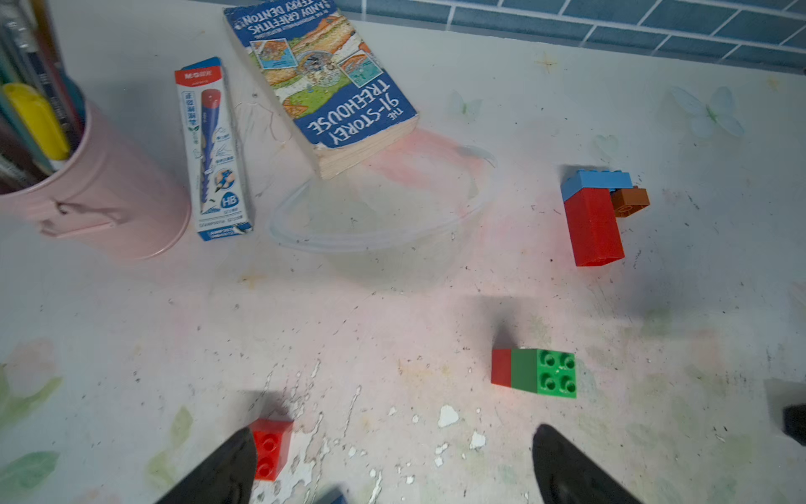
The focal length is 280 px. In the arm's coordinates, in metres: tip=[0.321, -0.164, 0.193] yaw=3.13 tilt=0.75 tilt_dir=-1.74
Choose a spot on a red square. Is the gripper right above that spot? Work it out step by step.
Red square: pixel (273, 433)
Spot straight below the gripper: (366, 379)
Offset right in the picture: about -0.077 m
Offset up in the picture: about -0.034 m
Picture right, in the arm's axes = (cos(yaw), sin(yaw)) = (cos(3.13), sin(3.13)) = (-1.000, 0.012)
Picture up, in the arm's axes = (-sin(yaw), cos(yaw)) = (-0.012, -1.000)
Move = offset right * picture right + offset up * picture up = -0.077 * (-1.000, 0.012) + (-0.034) * (-0.012, -1.000) = (0.077, 0.033) m
New position = tip + move = (0.321, -0.164) + (0.077, 0.033) = (0.398, -0.131) m
Distance to move = sqrt(0.077^2 + 0.033^2) = 0.084 m
Lined up (within 0.02 m)? 0.084 >= 0.02, so no
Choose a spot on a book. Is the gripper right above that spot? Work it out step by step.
Book: pixel (348, 109)
Spot straight below the gripper: (366, 379)
Offset right in the picture: about -0.028 m
Offset up in the picture: about 0.262 m
Picture right, in the arm's axes = (cos(yaw), sin(yaw)) = (cos(3.13), sin(3.13)) = (-1.000, 0.012)
Picture up, in the arm's axes = (-sin(yaw), cos(yaw)) = (-0.012, -1.000)
Move = offset right * picture right + offset up * picture up = -0.028 * (-1.000, 0.012) + 0.262 * (-0.012, -1.000) = (0.025, -0.262) m
New position = tip + move = (0.321, -0.164) + (0.025, -0.262) = (0.346, -0.426) m
Distance to move = sqrt(0.025^2 + (-0.262)^2) = 0.263 m
Lined up (within 0.02 m)? 0.263 >= 0.02, so no
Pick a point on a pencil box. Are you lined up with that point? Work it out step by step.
Pencil box: pixel (222, 219)
Spot straight below the gripper: (366, 379)
Offset right in the picture: about -0.146 m
Offset up in the picture: about 0.142 m
Picture right, in the arm's axes = (cos(yaw), sin(yaw)) = (cos(3.13), sin(3.13)) = (-1.000, 0.012)
Picture up, in the arm's axes = (-sin(yaw), cos(yaw)) = (-0.012, -1.000)
Move = offset right * picture right + offset up * picture up = -0.146 * (-1.000, 0.012) + 0.142 * (-0.012, -1.000) = (0.144, -0.144) m
New position = tip + move = (0.321, -0.164) + (0.144, -0.144) = (0.465, -0.308) m
Distance to move = sqrt(0.144^2 + (-0.144)^2) = 0.204 m
Lined up (within 0.02 m)? 0.204 >= 0.02, so no
